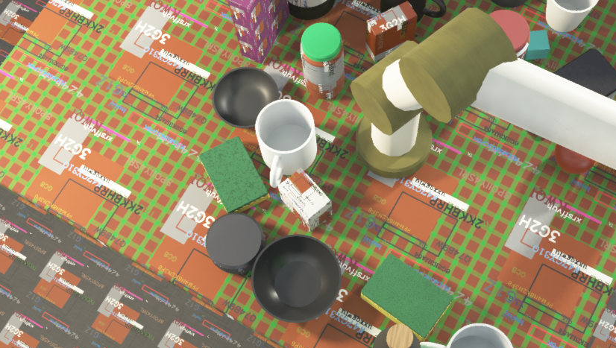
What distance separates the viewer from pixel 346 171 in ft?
4.465

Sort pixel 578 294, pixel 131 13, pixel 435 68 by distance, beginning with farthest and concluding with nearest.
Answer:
pixel 131 13, pixel 578 294, pixel 435 68

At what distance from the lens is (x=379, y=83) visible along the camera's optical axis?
1143mm

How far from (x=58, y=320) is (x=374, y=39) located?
1.170 metres

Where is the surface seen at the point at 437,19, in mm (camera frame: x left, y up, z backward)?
(-205, 246, -1441)

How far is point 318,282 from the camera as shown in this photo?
130.0cm

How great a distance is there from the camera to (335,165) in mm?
1365

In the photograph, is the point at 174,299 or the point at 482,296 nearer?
the point at 482,296

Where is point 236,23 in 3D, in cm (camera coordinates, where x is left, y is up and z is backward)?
(10.6, 22.1, -133.4)

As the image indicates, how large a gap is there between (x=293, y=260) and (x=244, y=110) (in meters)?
0.251

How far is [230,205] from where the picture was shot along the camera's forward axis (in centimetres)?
132.6

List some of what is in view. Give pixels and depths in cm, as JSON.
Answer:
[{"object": "cube", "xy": [538, 45], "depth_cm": 137.9}, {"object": "cup", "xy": [567, 17], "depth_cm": 136.4}, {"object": "mug", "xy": [286, 135], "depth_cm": 138.1}, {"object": "jar", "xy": [323, 60], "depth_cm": 128.0}]

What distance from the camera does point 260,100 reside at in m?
1.403

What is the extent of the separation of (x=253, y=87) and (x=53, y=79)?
1.053 feet

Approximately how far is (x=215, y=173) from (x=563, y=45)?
57.5 centimetres

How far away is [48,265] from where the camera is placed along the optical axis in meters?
2.184

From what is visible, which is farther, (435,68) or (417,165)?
(417,165)

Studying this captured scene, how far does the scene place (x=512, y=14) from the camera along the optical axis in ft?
4.309
